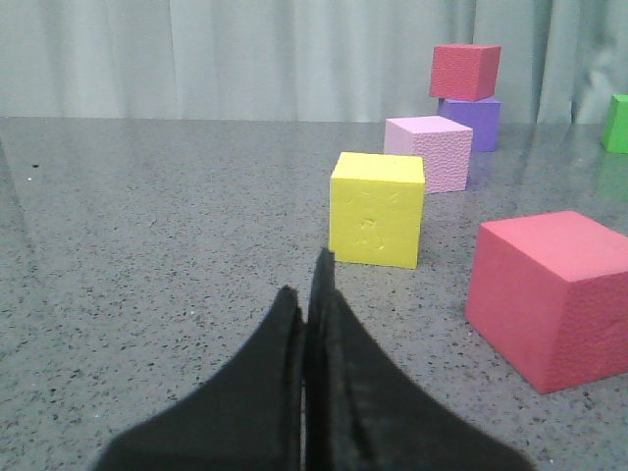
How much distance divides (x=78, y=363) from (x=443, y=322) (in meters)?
0.19

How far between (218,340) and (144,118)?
0.58 metres

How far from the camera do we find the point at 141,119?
2.462 feet

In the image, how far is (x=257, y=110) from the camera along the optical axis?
0.75 m

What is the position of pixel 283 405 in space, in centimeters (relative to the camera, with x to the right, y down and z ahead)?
(-0.4, 2.7, 6.8)

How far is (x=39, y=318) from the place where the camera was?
0.27 metres

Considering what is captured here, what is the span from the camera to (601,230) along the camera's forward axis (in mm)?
241

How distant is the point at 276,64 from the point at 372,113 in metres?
0.16

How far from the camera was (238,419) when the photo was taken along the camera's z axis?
0.208ft

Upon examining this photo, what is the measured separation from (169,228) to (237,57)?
415 mm

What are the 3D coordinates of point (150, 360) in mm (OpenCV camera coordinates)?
(-80, 72, 237)

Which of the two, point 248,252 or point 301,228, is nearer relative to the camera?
point 248,252

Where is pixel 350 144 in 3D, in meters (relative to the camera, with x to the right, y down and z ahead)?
(0.047, -0.090, 0.625)

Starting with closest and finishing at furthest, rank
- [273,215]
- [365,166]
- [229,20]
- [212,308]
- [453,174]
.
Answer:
[212,308]
[365,166]
[273,215]
[453,174]
[229,20]

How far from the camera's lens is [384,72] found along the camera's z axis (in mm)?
725

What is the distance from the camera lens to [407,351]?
0.803 ft

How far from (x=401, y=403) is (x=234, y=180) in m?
0.43

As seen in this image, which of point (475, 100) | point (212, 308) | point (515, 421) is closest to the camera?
point (515, 421)

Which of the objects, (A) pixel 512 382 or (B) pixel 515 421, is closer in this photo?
(B) pixel 515 421

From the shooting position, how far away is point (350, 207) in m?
0.31

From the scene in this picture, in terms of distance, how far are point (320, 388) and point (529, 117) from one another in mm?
749

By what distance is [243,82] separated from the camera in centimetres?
73.0
